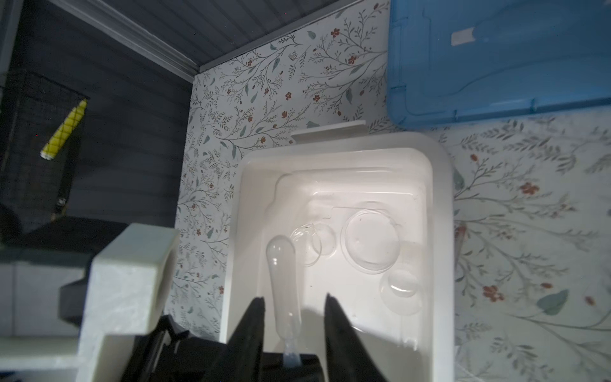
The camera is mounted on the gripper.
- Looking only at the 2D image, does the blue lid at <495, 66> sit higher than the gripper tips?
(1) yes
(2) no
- (1) yes
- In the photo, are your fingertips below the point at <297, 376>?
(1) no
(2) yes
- (1) no
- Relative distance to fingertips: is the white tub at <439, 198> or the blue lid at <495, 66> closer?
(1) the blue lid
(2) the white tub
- (2) the white tub
